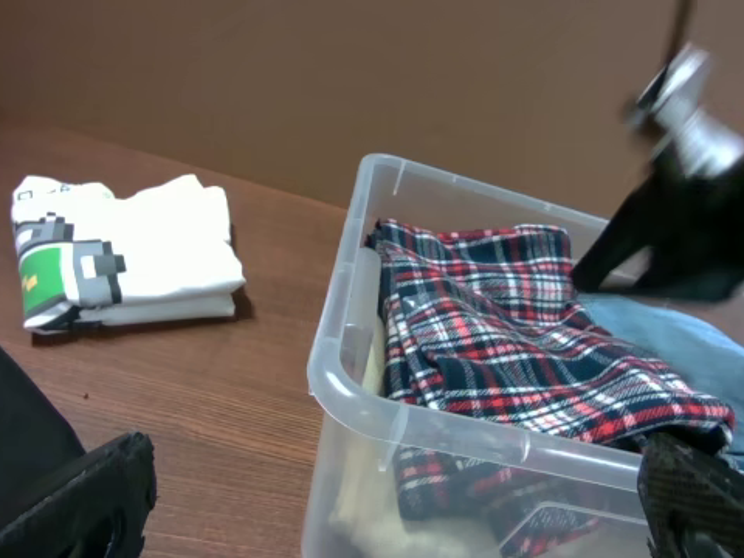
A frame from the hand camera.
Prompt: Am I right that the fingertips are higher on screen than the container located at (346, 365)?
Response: No.

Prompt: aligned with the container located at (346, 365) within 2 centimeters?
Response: no

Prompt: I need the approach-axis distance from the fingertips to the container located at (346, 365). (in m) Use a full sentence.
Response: The approach depth from the fingertips to the container located at (346, 365) is about 0.076 meters.

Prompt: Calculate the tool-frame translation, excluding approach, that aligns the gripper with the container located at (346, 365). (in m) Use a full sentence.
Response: It's 0.018 meters left and 0.033 meters down in the gripper's frame.

